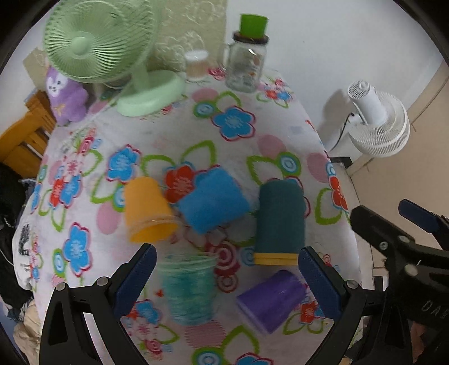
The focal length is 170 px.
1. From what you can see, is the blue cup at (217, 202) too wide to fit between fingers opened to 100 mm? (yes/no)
No
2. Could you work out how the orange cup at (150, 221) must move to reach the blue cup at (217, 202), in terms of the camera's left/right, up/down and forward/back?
Right by 72 mm, then up by 20 mm, then forward by 20 mm
